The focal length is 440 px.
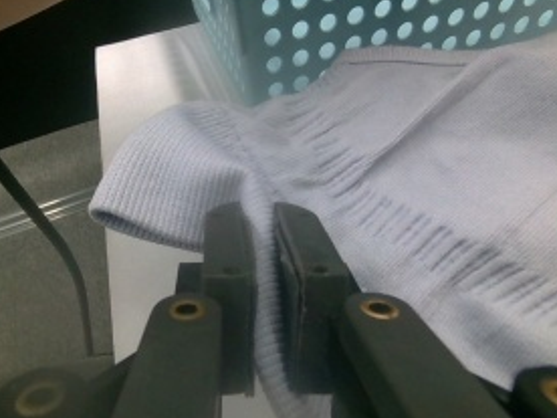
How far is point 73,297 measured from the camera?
101.9 centimetres

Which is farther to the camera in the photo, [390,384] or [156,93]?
[156,93]

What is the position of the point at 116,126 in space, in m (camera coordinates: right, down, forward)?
(-0.107, -0.055, 0.278)

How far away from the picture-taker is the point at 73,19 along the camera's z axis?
109.8 cm

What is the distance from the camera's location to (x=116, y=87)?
31.3 cm

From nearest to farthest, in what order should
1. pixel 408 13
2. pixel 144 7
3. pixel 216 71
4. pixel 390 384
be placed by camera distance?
pixel 390 384 → pixel 408 13 → pixel 216 71 → pixel 144 7

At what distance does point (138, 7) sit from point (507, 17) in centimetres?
109.7

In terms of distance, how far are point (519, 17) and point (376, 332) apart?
0.269 m

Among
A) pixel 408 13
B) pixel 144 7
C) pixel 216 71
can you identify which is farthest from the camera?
pixel 144 7

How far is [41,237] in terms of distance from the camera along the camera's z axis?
116.4 cm

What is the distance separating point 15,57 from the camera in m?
1.102

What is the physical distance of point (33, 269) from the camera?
1090 mm

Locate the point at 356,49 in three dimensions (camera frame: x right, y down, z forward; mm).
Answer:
(38, -81, 231)

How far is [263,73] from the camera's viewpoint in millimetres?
238

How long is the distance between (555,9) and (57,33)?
1174 millimetres

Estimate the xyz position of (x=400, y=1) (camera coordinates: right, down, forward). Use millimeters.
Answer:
(61, -107, 235)

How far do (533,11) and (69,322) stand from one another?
102.5cm

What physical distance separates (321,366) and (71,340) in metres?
1.028

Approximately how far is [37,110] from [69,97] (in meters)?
0.103

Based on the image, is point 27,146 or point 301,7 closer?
point 301,7

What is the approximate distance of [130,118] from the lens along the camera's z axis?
28.4cm

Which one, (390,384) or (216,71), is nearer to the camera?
(390,384)

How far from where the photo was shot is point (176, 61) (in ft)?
1.087
